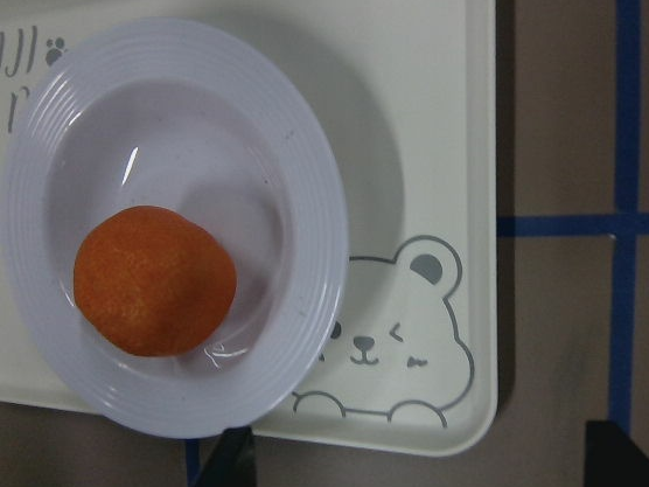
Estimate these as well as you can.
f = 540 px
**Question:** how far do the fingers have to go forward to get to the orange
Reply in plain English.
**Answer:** It's 9 centimetres.

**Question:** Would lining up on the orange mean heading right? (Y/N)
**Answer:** N

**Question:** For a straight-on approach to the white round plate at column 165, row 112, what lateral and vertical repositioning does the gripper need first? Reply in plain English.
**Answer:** Move 13 centimetres to the left and 11 centimetres up.

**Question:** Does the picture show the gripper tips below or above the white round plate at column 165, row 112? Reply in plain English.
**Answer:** In the picture, the gripper tips are below the white round plate at column 165, row 112.

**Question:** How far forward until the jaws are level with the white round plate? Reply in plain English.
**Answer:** About 14 centimetres along the axis.

